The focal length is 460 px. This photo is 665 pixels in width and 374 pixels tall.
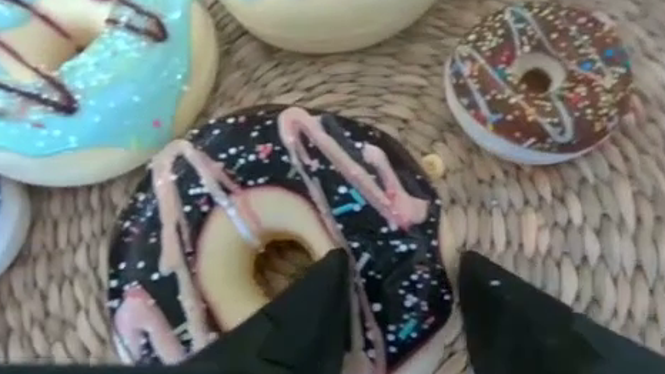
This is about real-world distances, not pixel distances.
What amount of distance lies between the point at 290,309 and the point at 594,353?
0.044 m

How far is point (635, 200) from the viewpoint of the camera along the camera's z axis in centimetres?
11.9

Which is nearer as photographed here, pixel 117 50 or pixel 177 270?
pixel 177 270

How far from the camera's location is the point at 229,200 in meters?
0.104

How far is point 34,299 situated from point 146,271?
67mm

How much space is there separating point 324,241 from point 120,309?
45 mm

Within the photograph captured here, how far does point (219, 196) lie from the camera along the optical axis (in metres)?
0.104

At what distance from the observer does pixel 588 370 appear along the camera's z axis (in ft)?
0.181

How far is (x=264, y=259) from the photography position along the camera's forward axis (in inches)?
4.25

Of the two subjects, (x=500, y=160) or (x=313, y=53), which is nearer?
(x=500, y=160)

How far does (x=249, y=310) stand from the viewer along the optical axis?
0.097 metres

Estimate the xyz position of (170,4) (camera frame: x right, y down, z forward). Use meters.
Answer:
(-0.046, -0.052, 0.138)

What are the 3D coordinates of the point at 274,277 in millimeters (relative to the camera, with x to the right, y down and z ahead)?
(-13, 21, 107)

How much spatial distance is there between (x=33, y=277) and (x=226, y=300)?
3.32 inches

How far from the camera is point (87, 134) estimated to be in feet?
0.412

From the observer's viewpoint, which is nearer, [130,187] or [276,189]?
[276,189]

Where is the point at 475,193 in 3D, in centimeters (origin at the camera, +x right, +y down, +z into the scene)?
(4.1, 0.2, 12.9)

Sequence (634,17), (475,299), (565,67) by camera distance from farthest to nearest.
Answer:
(634,17) > (565,67) > (475,299)

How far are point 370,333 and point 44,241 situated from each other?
4.51 inches

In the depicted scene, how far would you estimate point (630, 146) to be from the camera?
126 millimetres

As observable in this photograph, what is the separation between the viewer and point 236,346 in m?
0.062

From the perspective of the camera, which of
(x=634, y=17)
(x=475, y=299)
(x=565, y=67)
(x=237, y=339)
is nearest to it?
(x=237, y=339)

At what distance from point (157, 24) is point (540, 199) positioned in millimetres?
117
